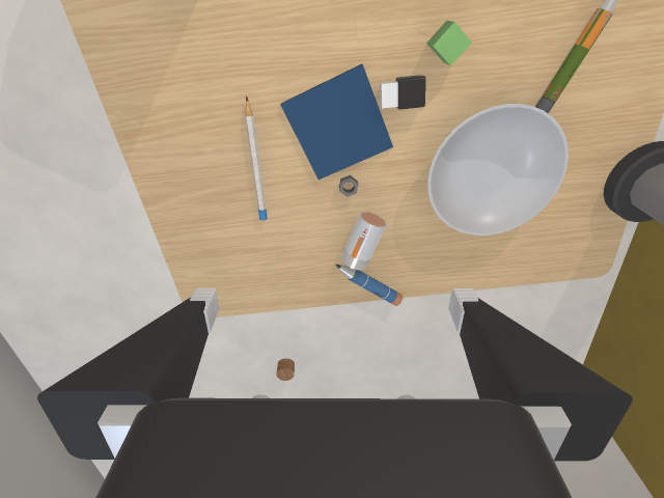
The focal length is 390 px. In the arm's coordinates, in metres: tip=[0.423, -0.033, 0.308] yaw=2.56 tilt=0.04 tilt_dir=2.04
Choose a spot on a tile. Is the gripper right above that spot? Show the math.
Tile: pixel (338, 122)
Going straight down, the gripper lands at: (323, 116)
Gap right in the image ≈ 0.016 m
Gap up in the image ≈ -0.006 m
Image right, in the arm's axes = (cos(yaw), sin(yaw)) = (cos(2.56), sin(2.56)) = (-0.836, 0.549)
Image up, in the arm's axes = (-sin(yaw), cos(yaw)) = (-0.549, -0.836)
Move = gap right × image right + gap up × image up = 0.016 × (-0.836, 0.549) + (-0.006) × (-0.549, -0.836) = (-0.010, 0.014) m
Goal = tip + move = (0.423, -0.033) + (-0.010, 0.014) = (0.413, -0.019) m
Length of the move = √((-0.010)² + 0.014²) = 0.017 m
Lined up (within 0.02 m)? 0.017 < 0.02, so yes
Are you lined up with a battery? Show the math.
Battery: pixel (363, 241)
Going straight down, the gripper lands at: (323, 116)
Gap right in the image ≈ 0.044 m
Gap up in the image ≈ -0.130 m
Image right, in the arm's axes = (cos(yaw), sin(yaw)) = (cos(2.56), sin(2.56)) = (-0.836, 0.549)
Image up, in the arm's axes = (-sin(yaw), cos(yaw)) = (-0.549, -0.836)
Move = gap right × image right + gap up × image up = 0.044 × (-0.836, 0.549) + (-0.130) × (-0.549, -0.836) = (0.035, 0.133) m
Goal = tip + move = (0.423, -0.033) + (0.035, 0.133) = (0.458, 0.100) m
Length of the move = √(0.035² + 0.133²) = 0.138 m
Lined up (within 0.02 m)? 0.138 ≥ 0.02, so no
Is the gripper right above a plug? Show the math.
Plug: pixel (404, 92)
Going straight down, the gripper lands at: (323, 116)
Gap right in the image ≈ 0.077 m
Gap up in the image ≈ 0.024 m
Image right, in the arm's axes = (cos(yaw), sin(yaw)) = (cos(2.56), sin(2.56)) = (-0.836, 0.549)
Image up, in the arm's axes = (-sin(yaw), cos(yaw)) = (-0.549, -0.836)
Move = gap right × image right + gap up × image up = 0.077 × (-0.836, 0.549) + 0.024 × (-0.549, -0.836) = (-0.078, 0.022) m
Goal = tip + move = (0.423, -0.033) + (-0.078, 0.022) = (0.345, -0.011) m
Length of the move = √((-0.078)² + 0.022²) = 0.081 m
Lined up (within 0.02 m)? 0.081 ≥ 0.02, so no
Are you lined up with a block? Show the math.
Block: pixel (449, 43)
Going straight down, the gripper lands at: (323, 116)
Gap right in the image ≈ 0.112 m
Gap up in the image ≈ 0.066 m
Image right, in the arm's axes = (cos(yaw), sin(yaw)) = (cos(2.56), sin(2.56)) = (-0.836, 0.549)
Image up, in the arm's axes = (-sin(yaw), cos(yaw)) = (-0.549, -0.836)
Move = gap right × image right + gap up × image up = 0.112 × (-0.836, 0.549) + 0.066 × (-0.549, -0.836) = (-0.130, 0.006) m
Goal = tip + move = (0.423, -0.033) + (-0.130, 0.006) = (0.293, -0.027) m
Length of the move = √((-0.130)² + 0.006²) = 0.130 m
Lined up (within 0.02 m)? 0.130 ≥ 0.02, so no
